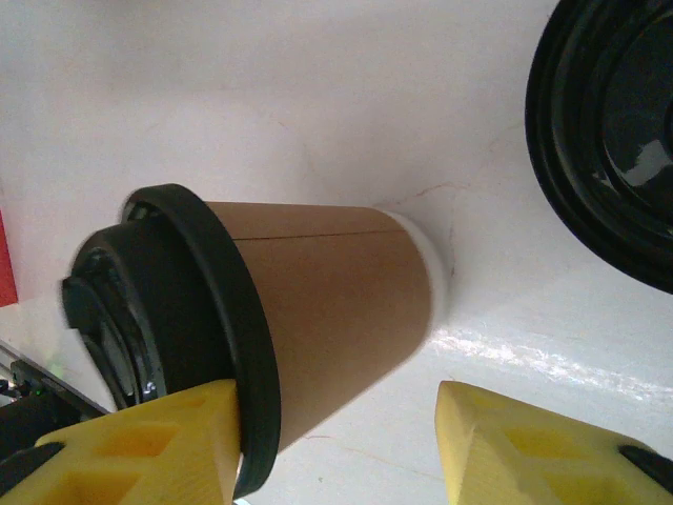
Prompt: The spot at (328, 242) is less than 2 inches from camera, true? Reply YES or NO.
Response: NO

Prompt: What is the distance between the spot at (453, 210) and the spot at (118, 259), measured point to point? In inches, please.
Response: around 4.7 inches

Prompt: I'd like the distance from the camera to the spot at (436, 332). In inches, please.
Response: around 7.0 inches

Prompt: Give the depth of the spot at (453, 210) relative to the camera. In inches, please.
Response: around 6.4 inches

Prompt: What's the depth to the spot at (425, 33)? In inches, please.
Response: around 6.0 inches

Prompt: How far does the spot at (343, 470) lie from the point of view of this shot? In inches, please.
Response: around 8.9 inches

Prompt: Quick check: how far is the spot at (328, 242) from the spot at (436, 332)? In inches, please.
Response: around 3.1 inches

